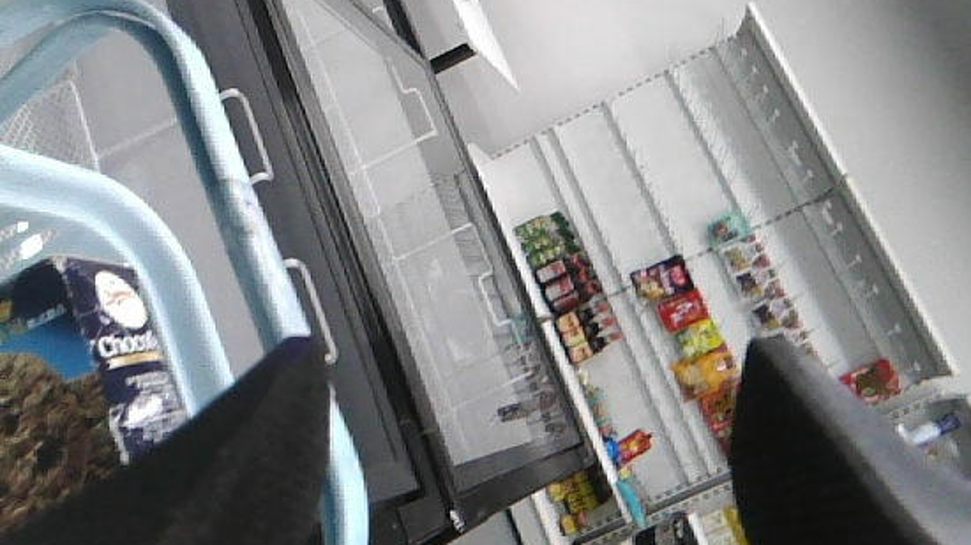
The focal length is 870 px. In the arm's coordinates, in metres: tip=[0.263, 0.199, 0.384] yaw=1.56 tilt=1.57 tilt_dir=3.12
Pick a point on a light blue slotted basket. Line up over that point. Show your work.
Light blue slotted basket: at (67, 198)
Where the gripper would land: below the picture
Offset right in the picture ≈ -0.028 m
Offset up in the picture ≈ 0.200 m
Picture right, in the arm's axes = (cos(yaw), sin(yaw)) = (cos(1.56), sin(1.56)) = (0.011, 1.000)
Picture up, in the arm's axes = (-sin(yaw), cos(yaw)) = (-1.000, 0.011)
Move = offset right × picture right + offset up × picture up = -0.028 × (0.011, 1.000) + 0.200 × (-1.000, 0.011) = (-0.200, -0.026) m
New position = tip + move = (0.263, 0.199) + (-0.200, -0.026) = (0.063, 0.173) m
Length of the move = √((-0.200)² + (-0.026)²) = 0.202 m
Already lined up (within 0.02 m)? 0.202 ≥ 0.02, so no
